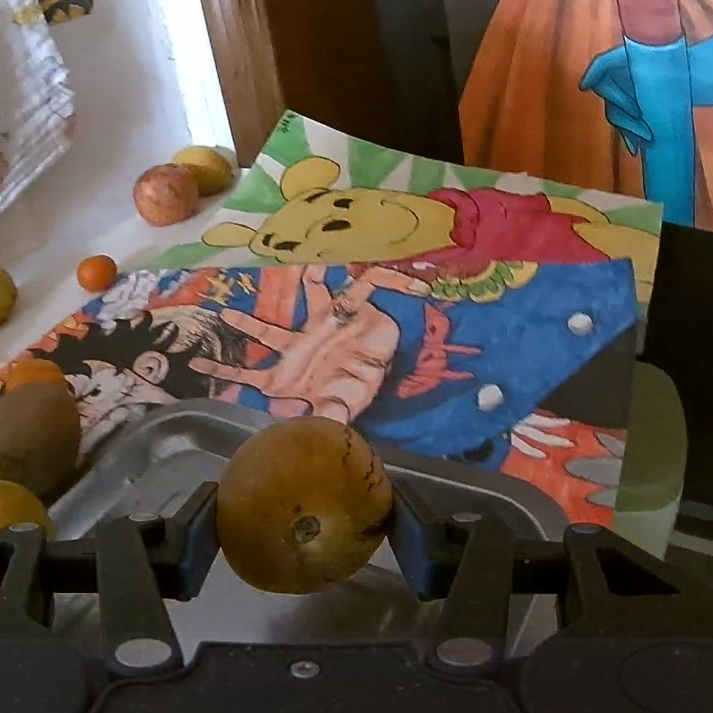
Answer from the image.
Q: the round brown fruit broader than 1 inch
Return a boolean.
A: True
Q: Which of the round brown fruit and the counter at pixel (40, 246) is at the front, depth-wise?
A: round brown fruit
